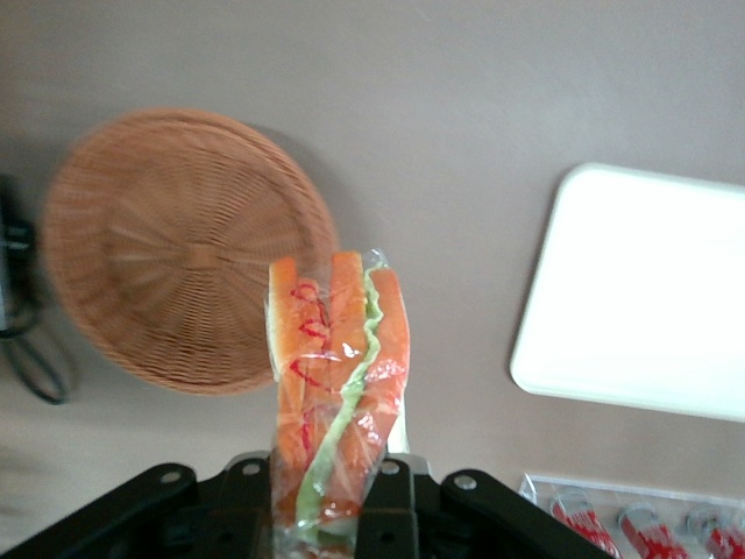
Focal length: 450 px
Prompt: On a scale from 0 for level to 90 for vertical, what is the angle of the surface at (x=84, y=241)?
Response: 60°

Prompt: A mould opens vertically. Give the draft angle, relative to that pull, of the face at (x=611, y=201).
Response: 89°

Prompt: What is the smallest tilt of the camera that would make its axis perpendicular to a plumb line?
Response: 72°

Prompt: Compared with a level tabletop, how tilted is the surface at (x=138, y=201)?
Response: 1°

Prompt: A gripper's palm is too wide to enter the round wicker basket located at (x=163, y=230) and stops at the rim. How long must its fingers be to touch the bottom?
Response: 1.8 inches

